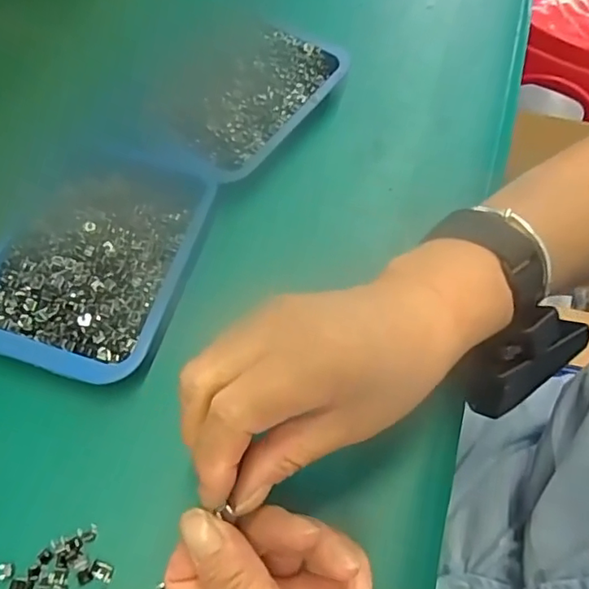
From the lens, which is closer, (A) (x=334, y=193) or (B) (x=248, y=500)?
(B) (x=248, y=500)

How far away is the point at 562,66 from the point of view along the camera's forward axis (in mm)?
986

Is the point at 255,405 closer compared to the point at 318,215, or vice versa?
the point at 255,405

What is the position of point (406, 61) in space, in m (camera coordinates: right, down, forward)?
(0.088, -0.186, 0.441)

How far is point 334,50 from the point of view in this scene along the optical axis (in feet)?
1.36

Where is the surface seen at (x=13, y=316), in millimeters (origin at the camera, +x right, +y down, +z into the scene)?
(-165, 13, 316)

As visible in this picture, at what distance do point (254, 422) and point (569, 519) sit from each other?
0.19 m

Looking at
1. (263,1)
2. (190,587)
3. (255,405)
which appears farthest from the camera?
(263,1)

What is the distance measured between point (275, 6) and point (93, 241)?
38.9cm

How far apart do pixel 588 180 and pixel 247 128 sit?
0.687 ft

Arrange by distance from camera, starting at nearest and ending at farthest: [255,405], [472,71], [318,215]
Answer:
1. [255,405]
2. [318,215]
3. [472,71]

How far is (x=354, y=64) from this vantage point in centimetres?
41.5

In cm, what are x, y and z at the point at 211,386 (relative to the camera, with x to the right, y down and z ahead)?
(-3.1, 3.4, 20.5)

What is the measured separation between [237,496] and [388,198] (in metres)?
0.24

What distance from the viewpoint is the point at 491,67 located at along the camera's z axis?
452 mm

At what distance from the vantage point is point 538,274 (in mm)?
278

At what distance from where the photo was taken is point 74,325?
0.31 meters

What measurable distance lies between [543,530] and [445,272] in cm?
15.4

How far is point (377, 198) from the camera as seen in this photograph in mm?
389

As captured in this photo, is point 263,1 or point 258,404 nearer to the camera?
point 258,404

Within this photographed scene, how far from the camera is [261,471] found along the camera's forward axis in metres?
0.21

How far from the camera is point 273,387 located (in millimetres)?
198

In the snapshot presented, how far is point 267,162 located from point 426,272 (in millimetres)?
157
